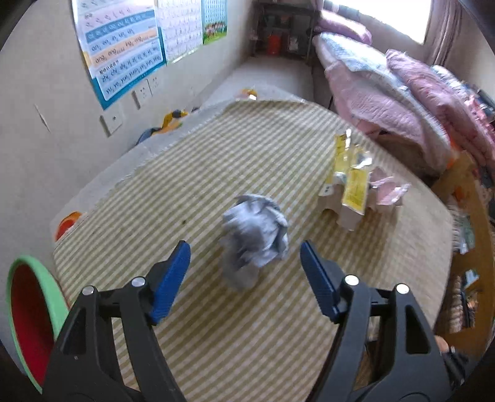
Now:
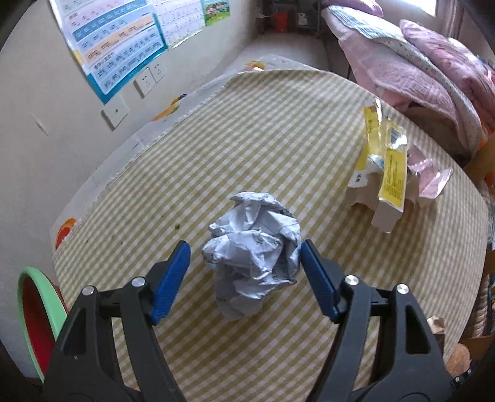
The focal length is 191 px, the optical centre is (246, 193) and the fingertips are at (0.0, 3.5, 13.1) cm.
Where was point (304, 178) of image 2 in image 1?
[286, 189]
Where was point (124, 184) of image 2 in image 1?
[133, 185]
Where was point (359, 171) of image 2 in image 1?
[328, 184]
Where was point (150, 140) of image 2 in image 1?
[157, 150]
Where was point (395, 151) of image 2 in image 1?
[359, 170]
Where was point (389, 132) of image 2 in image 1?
[355, 155]
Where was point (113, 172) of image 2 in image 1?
[122, 174]
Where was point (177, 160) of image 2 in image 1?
[183, 169]
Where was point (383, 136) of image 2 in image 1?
[349, 158]
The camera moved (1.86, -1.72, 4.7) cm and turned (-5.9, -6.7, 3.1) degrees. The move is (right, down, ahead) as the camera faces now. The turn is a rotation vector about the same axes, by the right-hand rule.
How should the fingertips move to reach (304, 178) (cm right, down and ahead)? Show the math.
Match in image 1: (286, 189)
Lens distortion: small
Corrected for the turn = (286, 189) rotated by (5.9, 6.7, -3.1) degrees = (310, 166)
Disparity in y = 166 - 178 = -12 px
Pixels from centre = 166 - 193 = -27 px
Depth = (focal length · move down - pixels from centre · move ahead) / disparity = (191 · (-1.72) - (-27) · 4.7) / (-12) = (-328.52 - (-126.9)) / (-12) = -201.62 / (-12) = 16.8 cm
Right of the camera ≈ 5.4 cm
Down from the camera ≈ -1.4 cm
From the fingertips = (right, down, depth) - fingertips = (5.4, -1.4, 16.8) - (0.0, 3.5, 13.1) = (5.4, -4.9, 3.7) cm
Between the fingers? no
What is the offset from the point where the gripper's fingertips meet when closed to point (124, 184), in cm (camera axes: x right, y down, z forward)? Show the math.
Match in image 1: (133, 185)
Lens distortion: too large to triangulate
Depth by eye ≈ 19.3 cm
Right of the camera ≈ -14.5 cm
Down from the camera ≈ -1.1 cm
From the fingertips = (right, down, depth) - fingertips = (-14.5, -1.1, 19.3) - (0.0, 3.5, 13.1) = (-14.5, -4.6, 6.2) cm
Between the fingers? no
